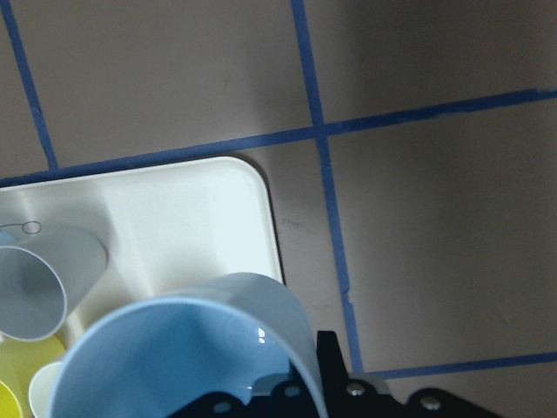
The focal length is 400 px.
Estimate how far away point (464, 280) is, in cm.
36.4
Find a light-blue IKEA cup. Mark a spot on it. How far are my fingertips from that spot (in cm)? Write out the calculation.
Where the fingertips would meet: at (312, 355), depth: about 16.0 cm
Light-blue IKEA cup: at (229, 331), depth: about 19.8 cm
Ahead = object depth - fingertip depth = 19.8 - 16.0 = 3.8 cm
Right of the fingertips: about -3.8 cm
Down from the fingertips: about 0.2 cm
Total distance = sqrt(ahead^2 + right^2 + down^2) = sqrt(3.8^2 + (-3.8)^2 + 0.2^2) = 5.4 cm
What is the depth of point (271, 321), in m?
0.137
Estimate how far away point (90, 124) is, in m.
0.352
